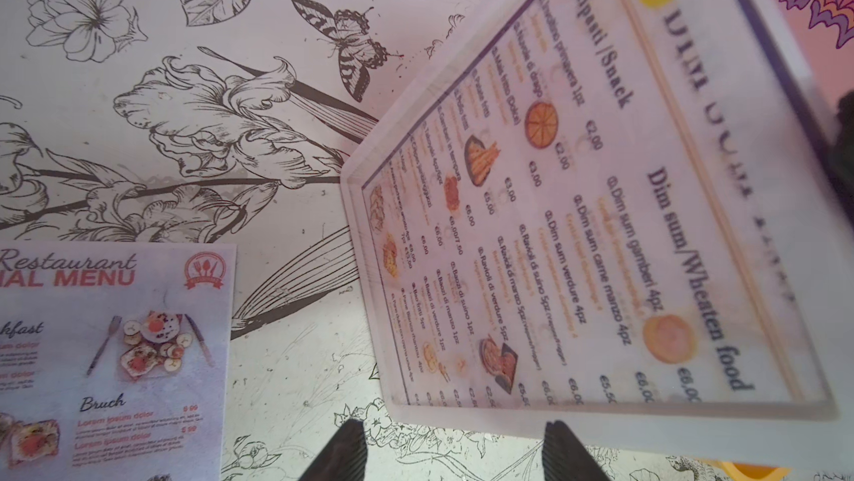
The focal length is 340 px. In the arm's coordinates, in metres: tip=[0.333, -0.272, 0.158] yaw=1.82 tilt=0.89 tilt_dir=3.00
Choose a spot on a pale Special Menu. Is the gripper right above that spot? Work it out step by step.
Pale Special Menu: pixel (582, 273)
Spot straight below the gripper: (361, 402)
Error right in the picture ≈ 0.044 m
Error up in the picture ≈ 0.048 m
Picture right, in the arm's axes = (cos(yaw), sin(yaw)) = (cos(1.82), sin(1.82)) = (-0.247, 0.969)
Picture up, in the arm's axes = (-sin(yaw), cos(yaw)) = (-0.969, -0.247)
Move = error right · picture right + error up · picture up = 0.044 · (-0.247, 0.969) + 0.048 · (-0.969, -0.247) = (-0.057, 0.031) m
Target = tip + move = (0.333, -0.272) + (-0.057, 0.031) = (0.276, -0.241) m
Distance to move = √((-0.057)² + 0.031²) = 0.065 m
Lined up (within 0.02 m)? 0.065 ≥ 0.02, so no
